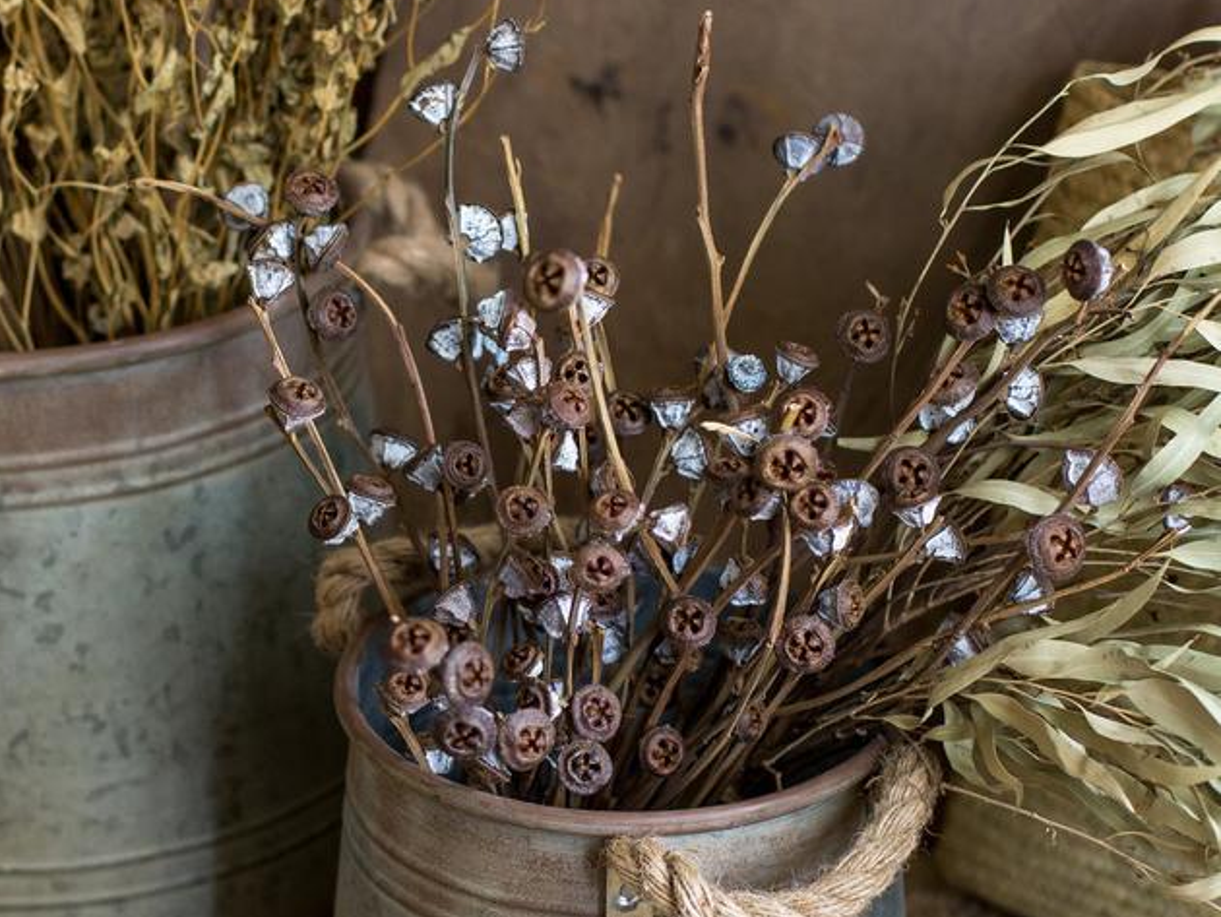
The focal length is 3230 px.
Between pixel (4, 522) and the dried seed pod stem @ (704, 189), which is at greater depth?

pixel (4, 522)

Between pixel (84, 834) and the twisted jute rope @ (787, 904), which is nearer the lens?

twisted jute rope @ (787, 904)

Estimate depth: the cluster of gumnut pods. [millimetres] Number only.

1154

